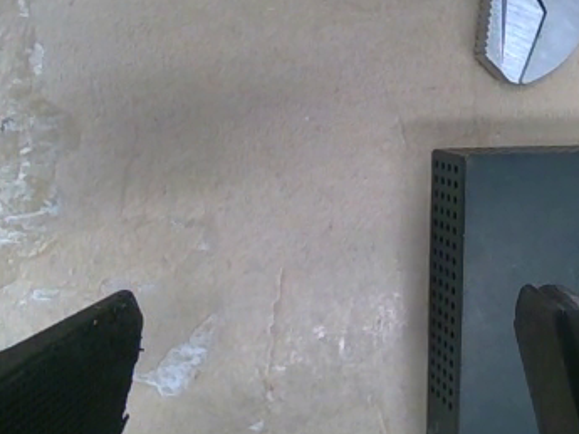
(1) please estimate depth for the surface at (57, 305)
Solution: 22.7 centimeters
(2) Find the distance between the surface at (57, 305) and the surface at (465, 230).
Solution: 12.6 centimeters
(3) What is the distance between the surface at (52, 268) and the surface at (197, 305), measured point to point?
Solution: 4.4 centimeters
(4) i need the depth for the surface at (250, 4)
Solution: 22.3 centimeters
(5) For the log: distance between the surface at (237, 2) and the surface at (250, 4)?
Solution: 0.4 centimeters
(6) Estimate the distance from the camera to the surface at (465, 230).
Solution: 22.5 centimeters
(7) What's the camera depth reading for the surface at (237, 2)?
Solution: 22.2 centimeters
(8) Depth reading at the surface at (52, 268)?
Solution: 22.5 centimeters
